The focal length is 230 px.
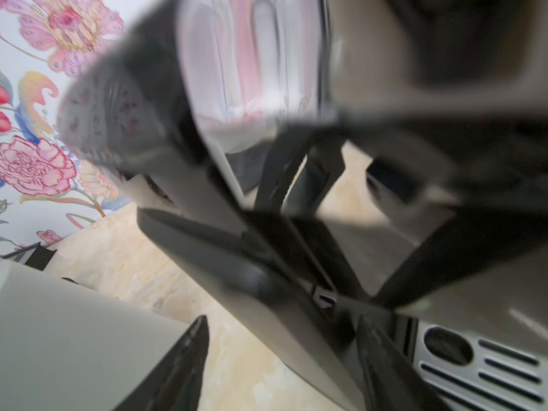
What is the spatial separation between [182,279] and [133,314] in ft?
0.390

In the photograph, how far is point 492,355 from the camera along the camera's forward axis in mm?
165

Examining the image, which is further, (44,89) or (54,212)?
(54,212)

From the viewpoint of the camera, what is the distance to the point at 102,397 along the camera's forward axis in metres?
0.175

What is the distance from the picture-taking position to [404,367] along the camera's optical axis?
0.067 metres

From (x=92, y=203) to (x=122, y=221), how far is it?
0.167 metres

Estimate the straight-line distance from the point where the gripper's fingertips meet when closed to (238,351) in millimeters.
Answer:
182

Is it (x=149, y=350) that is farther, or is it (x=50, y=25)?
(x=50, y=25)

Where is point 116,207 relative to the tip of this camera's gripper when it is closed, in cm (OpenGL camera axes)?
(-37.6, 4.4, -45.9)

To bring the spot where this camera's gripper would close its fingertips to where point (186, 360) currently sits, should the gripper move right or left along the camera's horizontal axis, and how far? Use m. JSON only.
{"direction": "left", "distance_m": 0.031}

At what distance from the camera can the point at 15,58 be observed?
0.382 m

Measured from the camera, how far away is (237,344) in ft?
0.825

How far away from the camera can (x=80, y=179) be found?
54.6cm

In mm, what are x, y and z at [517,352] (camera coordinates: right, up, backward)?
(172, -97, -160)

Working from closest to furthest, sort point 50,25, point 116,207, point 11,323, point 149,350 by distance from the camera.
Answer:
point 11,323, point 149,350, point 50,25, point 116,207

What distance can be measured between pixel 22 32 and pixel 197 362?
552 millimetres

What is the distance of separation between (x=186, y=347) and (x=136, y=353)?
0.588ft

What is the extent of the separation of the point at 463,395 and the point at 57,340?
0.282m

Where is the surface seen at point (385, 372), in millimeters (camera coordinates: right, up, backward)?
(33, -46, -69)

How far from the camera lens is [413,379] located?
63 millimetres

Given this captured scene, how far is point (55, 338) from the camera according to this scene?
0.536 ft

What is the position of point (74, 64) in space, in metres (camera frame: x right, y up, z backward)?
(-0.346, 0.228, -0.401)

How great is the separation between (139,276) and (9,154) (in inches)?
15.41

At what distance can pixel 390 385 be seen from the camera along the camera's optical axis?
67mm

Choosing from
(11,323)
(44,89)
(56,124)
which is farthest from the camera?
(56,124)

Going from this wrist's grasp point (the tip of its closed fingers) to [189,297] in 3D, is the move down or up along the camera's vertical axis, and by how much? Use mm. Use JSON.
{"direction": "down", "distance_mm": 66}

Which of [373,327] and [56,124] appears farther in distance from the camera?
[56,124]
